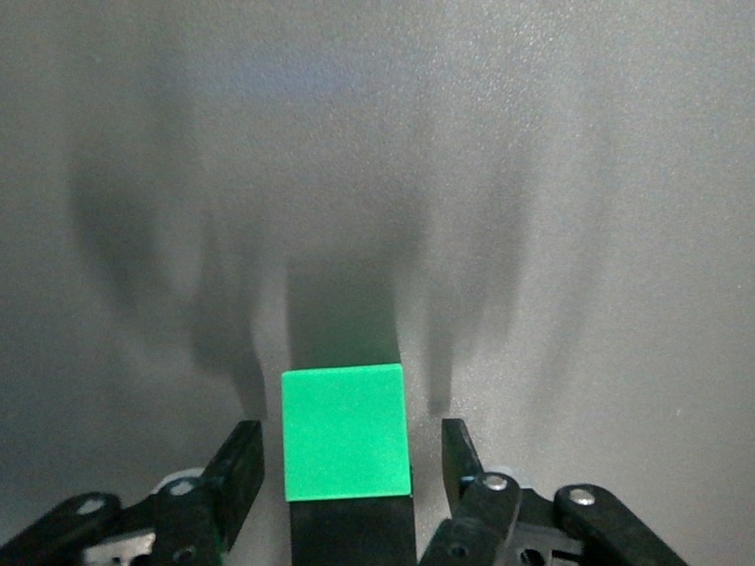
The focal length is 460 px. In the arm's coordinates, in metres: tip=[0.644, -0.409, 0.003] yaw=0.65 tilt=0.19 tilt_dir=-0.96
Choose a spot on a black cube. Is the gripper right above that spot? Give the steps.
Black cube: at (354, 533)
Going straight down, the gripper lands at: (352, 460)
Error right in the image ~ 0.003 m
Error up in the image ~ 0.001 m
Image right, in the arm's axes = (cos(yaw), sin(yaw)) = (cos(0.65), sin(0.65)) = (0.796, 0.605)
Image up, in the arm's axes = (-sin(yaw), cos(yaw)) = (-0.605, 0.796)
Move = error right * image right + error up * image up = 0.003 * (0.796, 0.605) + 0.001 * (-0.605, 0.796) = (0.002, 0.003) m
New position = tip + move = (0.644, -0.409) + (0.002, 0.003) = (0.646, -0.406) m
Length of the move = sqrt(0.002**2 + 0.003**2) = 0.004 m
Lined up (within 0.02 m)? 0.004 < 0.02, so yes
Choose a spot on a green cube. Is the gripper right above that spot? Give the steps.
Green cube: at (345, 429)
Going straight down, the gripper lands at: (352, 460)
Error right in the image ~ 0.001 m
Error up in the image ~ 0.031 m
Image right, in the arm's axes = (cos(yaw), sin(yaw)) = (cos(0.65), sin(0.65)) = (0.796, 0.605)
Image up, in the arm's axes = (-sin(yaw), cos(yaw)) = (-0.605, 0.796)
Move = error right * image right + error up * image up = 0.001 * (0.796, 0.605) + 0.031 * (-0.605, 0.796) = (-0.018, 0.025) m
New position = tip + move = (0.644, -0.409) + (-0.018, 0.025) = (0.626, -0.384) m
Length of the move = sqrt((-0.018)**2 + 0.025**2) = 0.031 m
Lined up (within 0.02 m)? 0.031 >= 0.02, so no
